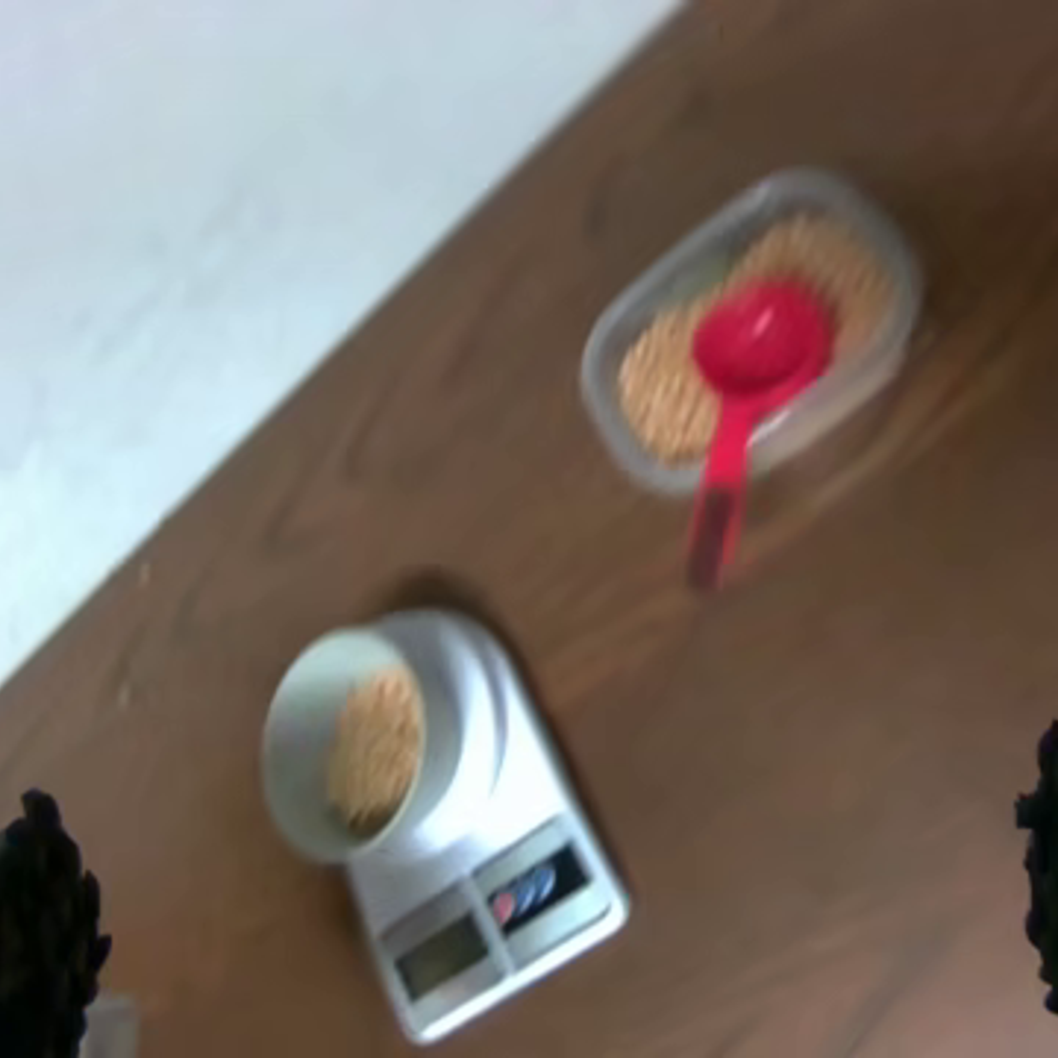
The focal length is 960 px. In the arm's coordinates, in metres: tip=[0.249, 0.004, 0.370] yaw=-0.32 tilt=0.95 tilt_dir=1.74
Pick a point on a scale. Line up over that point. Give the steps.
Scale: at (486, 883)
Spot straight below the gripper: (1040, 887)
Offset right in the image ~ -0.268 m
Offset up in the image ~ 0.003 m
Image right, in the arm's axes = (cos(yaw), sin(yaw)) = (cos(-0.32), sin(-0.32)) = (0.949, -0.315)
Image up, in the arm's axes = (-sin(yaw), cos(yaw)) = (0.315, 0.949)
Move = offset right * image right + offset up * image up = -0.268 * (0.949, -0.315) + 0.003 * (0.315, 0.949) = (-0.253, 0.087) m
New position = tip + move = (0.249, 0.004) + (-0.253, 0.087) = (-0.004, 0.091) m
Length of the move = sqrt((-0.253)**2 + 0.087**2) = 0.268 m
Lined up before the move (within 0.02 m)? 0.268 >= 0.02, so no
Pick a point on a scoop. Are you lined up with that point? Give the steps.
Scoop: at (765, 327)
Spot straight below the gripper: (1040, 887)
Offset right in the image ~ -0.068 m
Offset up in the image ~ 0.252 m
Image right, in the arm's axes = (cos(yaw), sin(yaw)) = (cos(-0.32), sin(-0.32)) = (0.949, -0.315)
Image up, in the arm's axes = (-sin(yaw), cos(yaw)) = (0.315, 0.949)
Move = offset right * image right + offset up * image up = -0.068 * (0.949, -0.315) + 0.252 * (0.315, 0.949) = (0.015, 0.261) m
New position = tip + move = (0.249, 0.004) + (0.015, 0.261) = (0.264, 0.265) m
Length of the move = sqrt(0.015**2 + 0.261**2) = 0.261 m
Lined up (within 0.02 m)? 0.261 >= 0.02, so no
